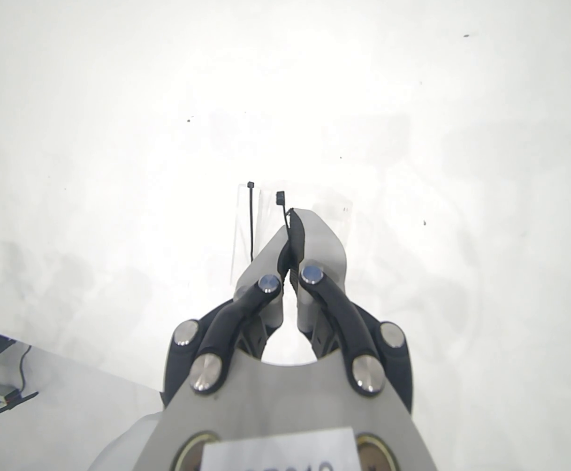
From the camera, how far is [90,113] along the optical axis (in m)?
0.237

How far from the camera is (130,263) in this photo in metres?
0.277

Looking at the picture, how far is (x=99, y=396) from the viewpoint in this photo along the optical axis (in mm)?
1673

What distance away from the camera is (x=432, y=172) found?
0.554 feet

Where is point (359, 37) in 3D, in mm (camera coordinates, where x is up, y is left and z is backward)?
(154, -58, -156)

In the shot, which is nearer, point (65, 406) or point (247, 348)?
point (247, 348)

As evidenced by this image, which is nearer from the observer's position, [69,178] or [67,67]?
[67,67]

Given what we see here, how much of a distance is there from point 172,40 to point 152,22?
0.085 ft

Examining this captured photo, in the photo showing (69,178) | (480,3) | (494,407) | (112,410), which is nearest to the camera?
(480,3)

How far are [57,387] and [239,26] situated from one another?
277.0 centimetres

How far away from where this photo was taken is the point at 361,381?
6.1 centimetres

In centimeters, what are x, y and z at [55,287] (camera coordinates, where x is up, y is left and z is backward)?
(-7.7, 34.0, -32.5)

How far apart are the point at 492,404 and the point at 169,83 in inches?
17.38

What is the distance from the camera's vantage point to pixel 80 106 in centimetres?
23.8

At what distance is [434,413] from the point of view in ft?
0.709

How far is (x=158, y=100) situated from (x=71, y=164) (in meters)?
0.151

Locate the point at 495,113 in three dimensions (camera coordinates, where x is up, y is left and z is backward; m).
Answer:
(0.091, -0.157, -0.147)

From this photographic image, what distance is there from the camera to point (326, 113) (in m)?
0.177

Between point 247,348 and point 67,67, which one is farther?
point 67,67

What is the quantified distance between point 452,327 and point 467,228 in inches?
3.74

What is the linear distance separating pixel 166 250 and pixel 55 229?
179mm

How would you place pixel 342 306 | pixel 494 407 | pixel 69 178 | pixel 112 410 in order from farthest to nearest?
1. pixel 112 410
2. pixel 69 178
3. pixel 494 407
4. pixel 342 306

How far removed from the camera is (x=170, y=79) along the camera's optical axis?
20.4cm
